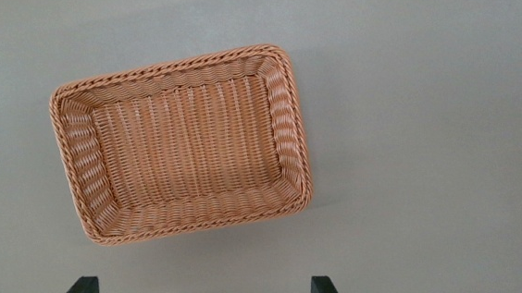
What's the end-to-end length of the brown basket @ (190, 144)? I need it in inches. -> 13.3
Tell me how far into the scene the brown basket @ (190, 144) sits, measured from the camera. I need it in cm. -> 55.9
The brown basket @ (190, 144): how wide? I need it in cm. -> 23.9
